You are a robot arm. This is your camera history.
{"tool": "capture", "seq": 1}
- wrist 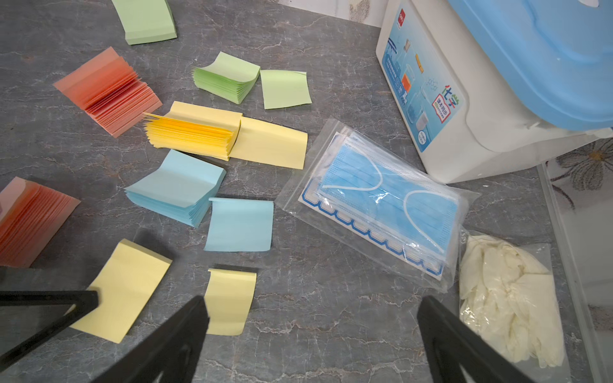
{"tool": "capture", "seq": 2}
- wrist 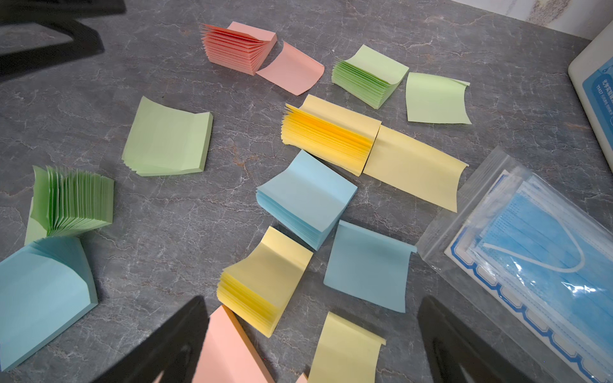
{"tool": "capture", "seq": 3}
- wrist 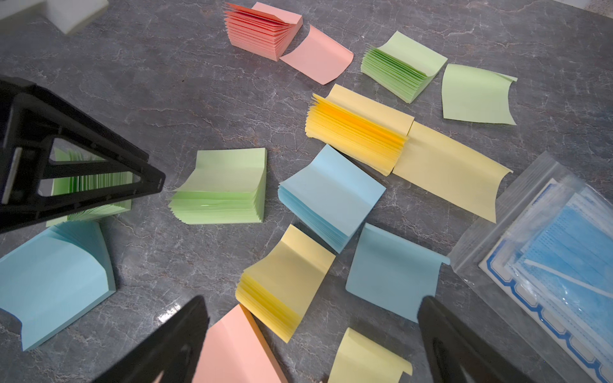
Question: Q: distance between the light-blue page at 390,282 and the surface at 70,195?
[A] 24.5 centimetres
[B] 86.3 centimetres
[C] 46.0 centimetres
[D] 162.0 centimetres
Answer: [A] 24.5 centimetres

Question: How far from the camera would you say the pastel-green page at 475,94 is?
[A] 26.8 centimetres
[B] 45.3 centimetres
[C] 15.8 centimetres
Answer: [A] 26.8 centimetres

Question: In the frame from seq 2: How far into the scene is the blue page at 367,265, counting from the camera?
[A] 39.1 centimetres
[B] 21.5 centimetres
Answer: [B] 21.5 centimetres

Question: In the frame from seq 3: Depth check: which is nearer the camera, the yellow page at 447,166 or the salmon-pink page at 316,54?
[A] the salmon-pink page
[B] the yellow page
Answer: [B] the yellow page

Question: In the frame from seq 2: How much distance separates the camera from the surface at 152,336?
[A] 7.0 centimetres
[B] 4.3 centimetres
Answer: [A] 7.0 centimetres

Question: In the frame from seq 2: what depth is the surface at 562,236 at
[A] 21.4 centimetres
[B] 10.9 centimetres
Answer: [A] 21.4 centimetres

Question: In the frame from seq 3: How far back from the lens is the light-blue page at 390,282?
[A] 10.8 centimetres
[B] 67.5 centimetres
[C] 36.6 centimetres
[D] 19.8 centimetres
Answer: [D] 19.8 centimetres

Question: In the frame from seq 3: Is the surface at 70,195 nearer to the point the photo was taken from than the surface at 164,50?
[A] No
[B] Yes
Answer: [B] Yes

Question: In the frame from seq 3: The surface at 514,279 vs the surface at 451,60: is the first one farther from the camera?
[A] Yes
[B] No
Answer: [B] No

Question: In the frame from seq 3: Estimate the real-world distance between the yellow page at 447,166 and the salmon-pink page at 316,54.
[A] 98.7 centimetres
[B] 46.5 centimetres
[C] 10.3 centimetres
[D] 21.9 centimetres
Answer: [D] 21.9 centimetres

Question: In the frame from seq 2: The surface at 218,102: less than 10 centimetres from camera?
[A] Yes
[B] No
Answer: [B] No

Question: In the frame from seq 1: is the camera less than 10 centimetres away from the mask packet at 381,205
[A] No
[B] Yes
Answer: [A] No

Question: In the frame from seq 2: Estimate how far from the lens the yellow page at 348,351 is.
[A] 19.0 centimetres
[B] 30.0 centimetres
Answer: [A] 19.0 centimetres

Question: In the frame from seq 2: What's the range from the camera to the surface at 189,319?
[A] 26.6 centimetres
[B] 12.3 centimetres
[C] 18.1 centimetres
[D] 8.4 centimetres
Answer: [D] 8.4 centimetres

